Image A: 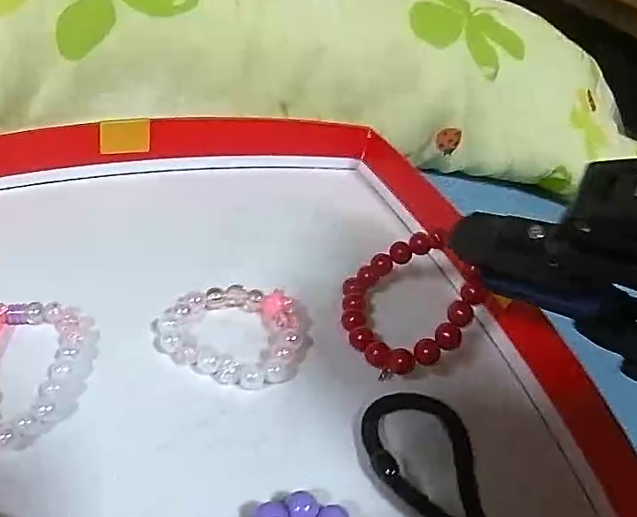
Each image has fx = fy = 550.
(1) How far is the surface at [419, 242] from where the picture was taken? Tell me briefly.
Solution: Around 247 millimetres.
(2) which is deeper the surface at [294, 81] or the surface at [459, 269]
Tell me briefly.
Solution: The surface at [294, 81], by depth.
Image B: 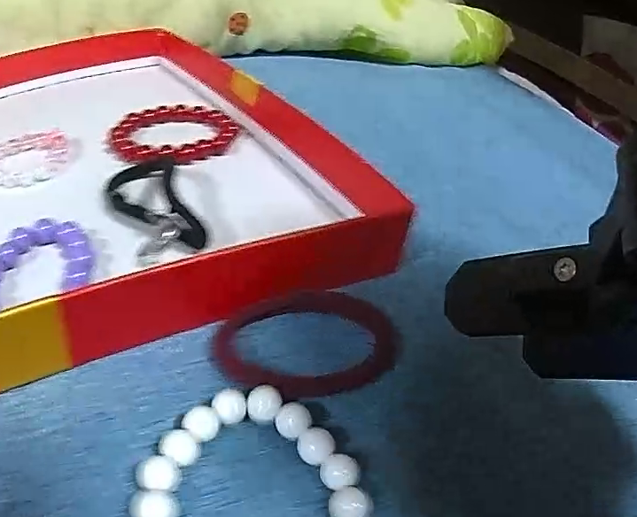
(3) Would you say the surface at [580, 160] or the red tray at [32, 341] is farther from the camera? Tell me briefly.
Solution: That would be the surface at [580, 160].
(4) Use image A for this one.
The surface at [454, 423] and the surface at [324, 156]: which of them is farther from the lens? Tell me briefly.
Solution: I'd go with the surface at [324, 156].
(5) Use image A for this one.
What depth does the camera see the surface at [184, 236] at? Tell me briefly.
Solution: Estimated at 228 millimetres.
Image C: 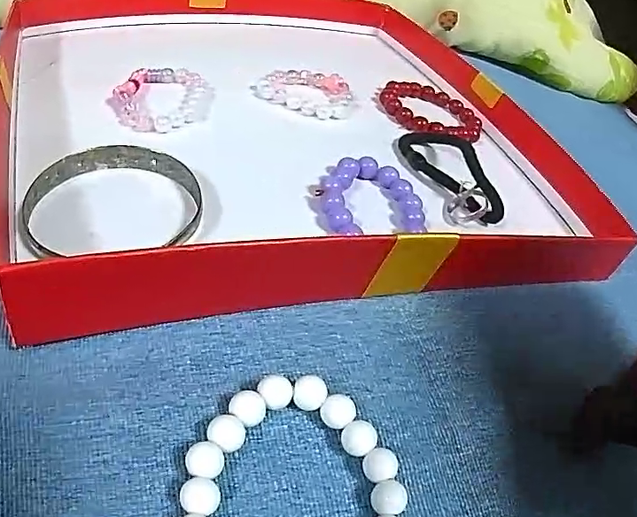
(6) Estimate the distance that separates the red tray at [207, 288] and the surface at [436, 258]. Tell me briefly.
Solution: 77 millimetres
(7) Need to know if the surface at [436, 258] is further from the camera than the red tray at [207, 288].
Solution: Yes
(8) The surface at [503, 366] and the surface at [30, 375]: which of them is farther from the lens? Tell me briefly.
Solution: The surface at [503, 366], by depth.
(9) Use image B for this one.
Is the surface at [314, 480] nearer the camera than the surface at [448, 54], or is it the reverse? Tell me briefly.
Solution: Closer: the surface at [314, 480]
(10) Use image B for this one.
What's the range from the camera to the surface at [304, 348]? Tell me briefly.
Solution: 169 millimetres or so.
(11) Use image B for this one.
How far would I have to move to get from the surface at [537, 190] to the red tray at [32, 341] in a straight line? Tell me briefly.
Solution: Approximately 285 millimetres.
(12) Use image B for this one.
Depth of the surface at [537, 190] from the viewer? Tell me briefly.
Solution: Its depth is about 313 millimetres.
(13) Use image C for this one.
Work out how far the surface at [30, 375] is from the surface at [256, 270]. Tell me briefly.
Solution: The distance is about 70 millimetres.
